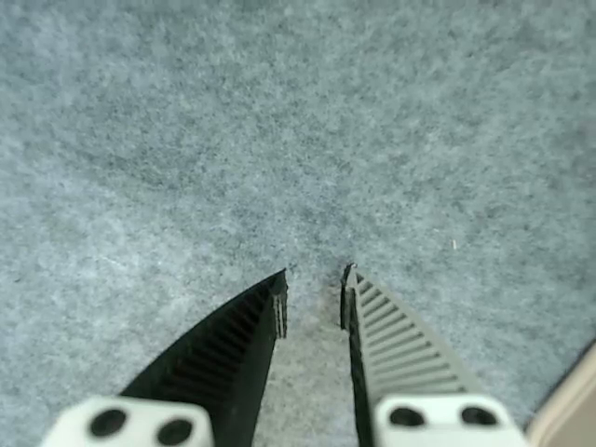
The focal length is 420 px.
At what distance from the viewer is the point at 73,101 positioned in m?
0.112

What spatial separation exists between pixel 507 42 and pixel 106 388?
159 mm

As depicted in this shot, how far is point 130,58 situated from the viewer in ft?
0.353

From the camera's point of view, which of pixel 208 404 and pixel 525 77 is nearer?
pixel 208 404

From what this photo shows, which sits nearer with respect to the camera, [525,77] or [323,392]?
[525,77]

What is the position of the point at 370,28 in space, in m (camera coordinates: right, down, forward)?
(0.018, -0.048, 0.104)

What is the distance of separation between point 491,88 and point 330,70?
0.135ft

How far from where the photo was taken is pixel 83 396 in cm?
14.5

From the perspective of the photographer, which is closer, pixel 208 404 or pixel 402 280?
pixel 208 404

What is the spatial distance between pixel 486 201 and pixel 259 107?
0.067 metres

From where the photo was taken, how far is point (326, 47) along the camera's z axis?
106mm

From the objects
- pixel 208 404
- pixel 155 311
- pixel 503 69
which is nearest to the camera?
pixel 208 404

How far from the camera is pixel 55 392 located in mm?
144

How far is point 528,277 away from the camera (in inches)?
4.92

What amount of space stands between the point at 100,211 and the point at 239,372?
0.213ft

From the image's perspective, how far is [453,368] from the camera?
0.084m

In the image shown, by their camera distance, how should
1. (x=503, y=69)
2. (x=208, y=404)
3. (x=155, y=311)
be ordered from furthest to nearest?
1. (x=155, y=311)
2. (x=503, y=69)
3. (x=208, y=404)

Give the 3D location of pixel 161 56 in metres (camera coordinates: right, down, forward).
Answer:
(-0.034, -0.043, 0.107)

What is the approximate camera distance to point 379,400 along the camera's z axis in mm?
76

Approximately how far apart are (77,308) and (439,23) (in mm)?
132

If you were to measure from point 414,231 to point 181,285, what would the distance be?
0.072 metres

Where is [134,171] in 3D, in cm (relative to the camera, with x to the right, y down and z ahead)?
(-4.5, -1.5, 11.8)

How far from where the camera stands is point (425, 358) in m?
0.087
